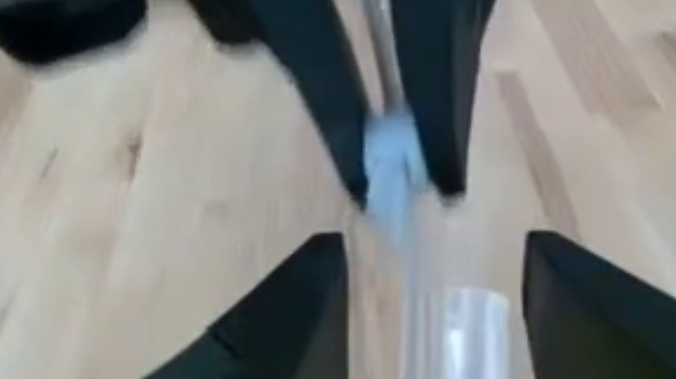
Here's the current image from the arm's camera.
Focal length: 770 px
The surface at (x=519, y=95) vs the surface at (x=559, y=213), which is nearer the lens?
surface at (x=559, y=213)
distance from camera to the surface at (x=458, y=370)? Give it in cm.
32.0
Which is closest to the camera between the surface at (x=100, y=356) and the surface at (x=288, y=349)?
surface at (x=288, y=349)
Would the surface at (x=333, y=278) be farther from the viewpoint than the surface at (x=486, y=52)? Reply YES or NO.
NO.
